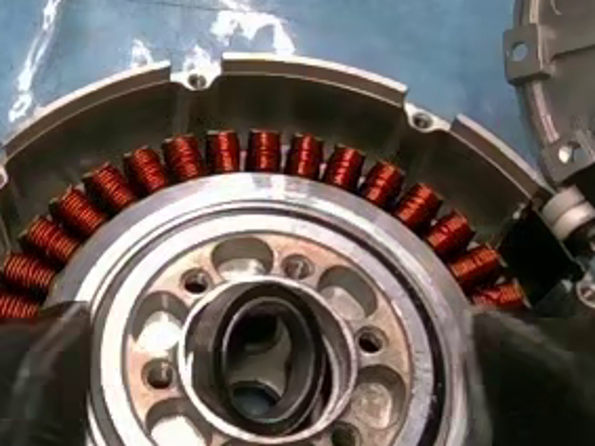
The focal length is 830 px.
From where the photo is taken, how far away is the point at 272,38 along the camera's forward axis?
174mm

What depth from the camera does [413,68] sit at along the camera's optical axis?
17.4cm

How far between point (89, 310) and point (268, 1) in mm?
98

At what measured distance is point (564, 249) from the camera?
11.7cm

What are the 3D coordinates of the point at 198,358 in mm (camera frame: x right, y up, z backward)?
(-12, -17, -101)

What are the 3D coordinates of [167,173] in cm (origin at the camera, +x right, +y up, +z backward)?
(-1.9, 0.7, -12.1)

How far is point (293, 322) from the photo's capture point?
10.5 cm

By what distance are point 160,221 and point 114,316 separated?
0.049 ft

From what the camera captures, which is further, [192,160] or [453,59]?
[453,59]

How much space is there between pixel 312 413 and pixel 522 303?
0.035m

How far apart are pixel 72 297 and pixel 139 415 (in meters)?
0.018

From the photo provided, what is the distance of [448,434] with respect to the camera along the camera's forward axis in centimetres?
10.2

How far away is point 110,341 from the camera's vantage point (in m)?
0.102

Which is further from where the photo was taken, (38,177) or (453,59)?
(453,59)

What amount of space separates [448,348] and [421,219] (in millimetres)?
20

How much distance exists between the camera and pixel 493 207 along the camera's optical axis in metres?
0.124

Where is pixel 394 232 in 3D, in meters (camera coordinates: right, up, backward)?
(0.013, -0.002, -0.115)

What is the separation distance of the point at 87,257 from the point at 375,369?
4.0 centimetres

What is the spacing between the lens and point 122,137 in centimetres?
12.5

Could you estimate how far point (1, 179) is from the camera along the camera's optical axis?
0.113 meters
